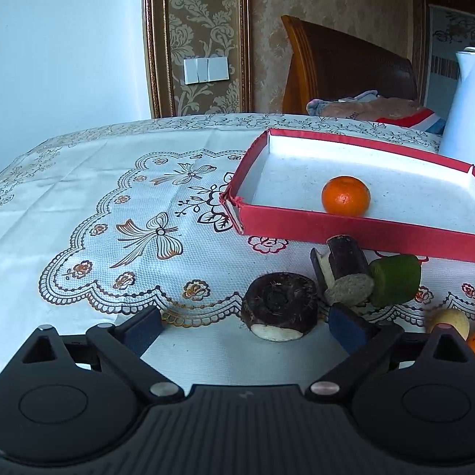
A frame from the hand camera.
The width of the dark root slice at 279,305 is 4.1 centimetres.
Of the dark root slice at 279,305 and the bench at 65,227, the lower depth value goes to the dark root slice.
